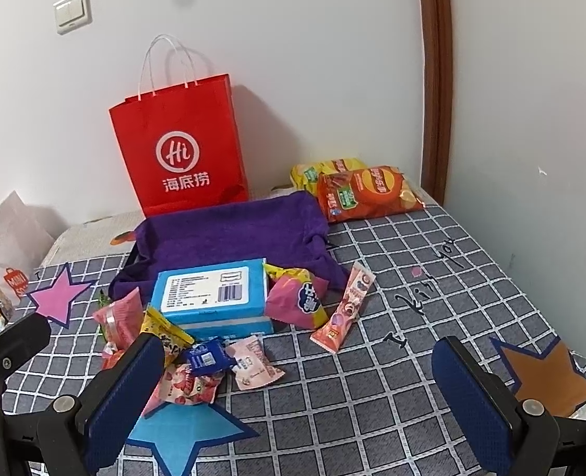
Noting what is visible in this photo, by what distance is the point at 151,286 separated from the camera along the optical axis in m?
0.45

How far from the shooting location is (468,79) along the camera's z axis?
0.57 m

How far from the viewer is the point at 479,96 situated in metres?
0.55

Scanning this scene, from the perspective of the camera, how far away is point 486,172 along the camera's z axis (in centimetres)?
59.7

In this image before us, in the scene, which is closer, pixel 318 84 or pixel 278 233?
pixel 278 233

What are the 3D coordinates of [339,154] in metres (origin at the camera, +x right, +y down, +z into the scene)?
(0.112, -0.203, 0.755)

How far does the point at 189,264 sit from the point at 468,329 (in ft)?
1.46

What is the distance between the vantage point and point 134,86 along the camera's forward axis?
57.8 centimetres

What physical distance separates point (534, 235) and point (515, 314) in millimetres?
220

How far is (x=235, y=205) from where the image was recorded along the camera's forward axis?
61.3 centimetres

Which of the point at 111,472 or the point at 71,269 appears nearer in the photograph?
the point at 111,472

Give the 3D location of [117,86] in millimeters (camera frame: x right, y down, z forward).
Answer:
(-382, -331, 568)

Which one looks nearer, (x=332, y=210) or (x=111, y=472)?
(x=111, y=472)

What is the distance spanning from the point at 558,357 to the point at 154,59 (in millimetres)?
867

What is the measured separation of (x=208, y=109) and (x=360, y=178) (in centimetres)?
30.9

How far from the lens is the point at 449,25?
21.61 inches

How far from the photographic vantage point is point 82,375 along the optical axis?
0.35m
